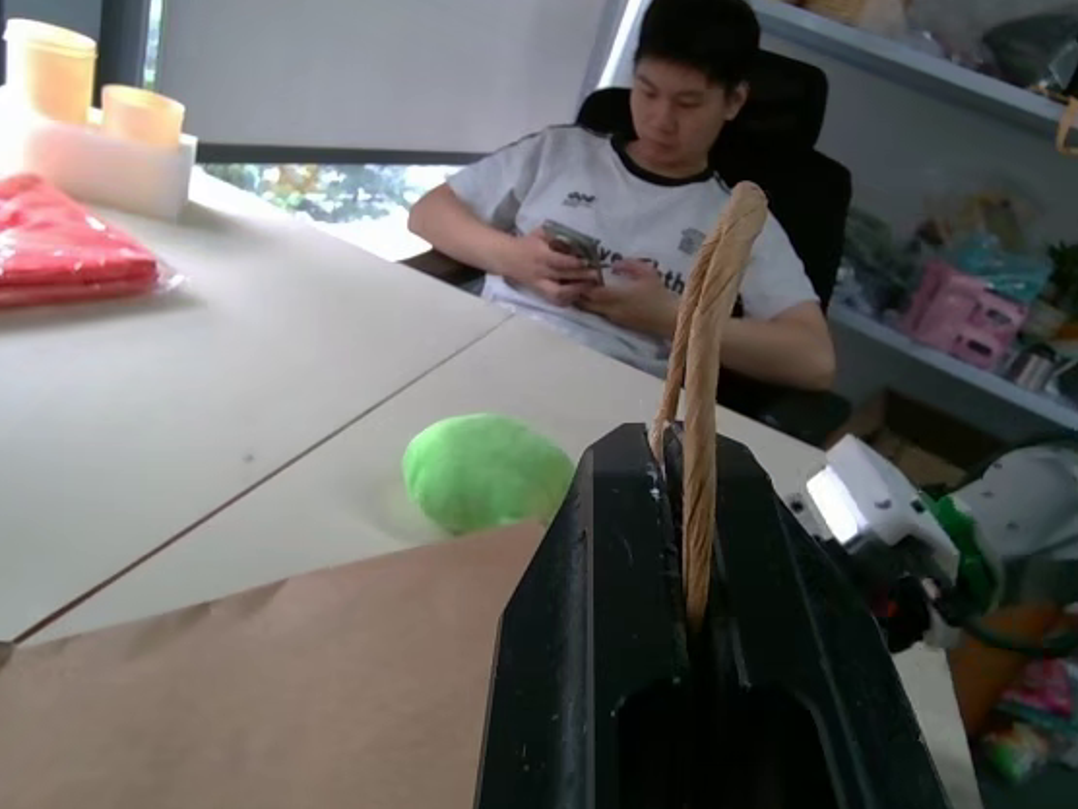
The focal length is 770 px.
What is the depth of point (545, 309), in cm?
105.6
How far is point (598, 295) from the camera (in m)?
1.03
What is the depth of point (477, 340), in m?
0.66
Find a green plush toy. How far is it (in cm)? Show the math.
Pixel: (481, 472)
Endpoints: (407, 482), (568, 459)
Size in the image = √((568 - 407)² + (482 - 459)²) = 163 px
Real size ≈ 8.8 cm
Depth = focal length · real size / size in the image = 770 · 8.8 / 163 = 41.6 cm
